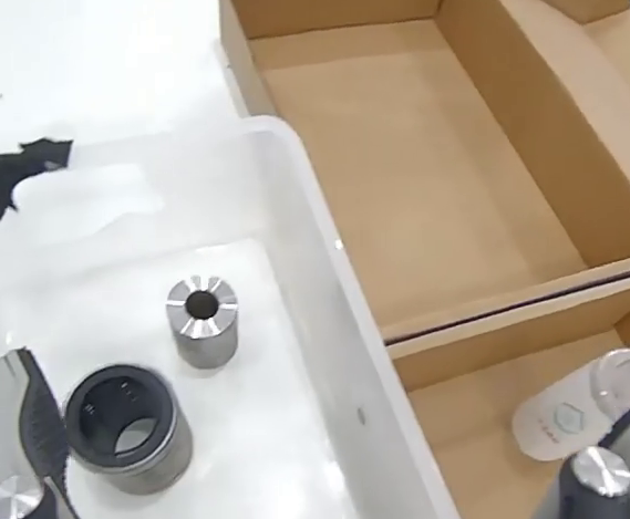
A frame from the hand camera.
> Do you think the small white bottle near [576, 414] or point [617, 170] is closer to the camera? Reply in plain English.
The small white bottle near [576, 414], I think.
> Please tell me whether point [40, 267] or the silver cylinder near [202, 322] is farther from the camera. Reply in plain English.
Probably point [40, 267].
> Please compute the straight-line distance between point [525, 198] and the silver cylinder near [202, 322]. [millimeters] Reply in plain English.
About 272 millimetres, straight-line.
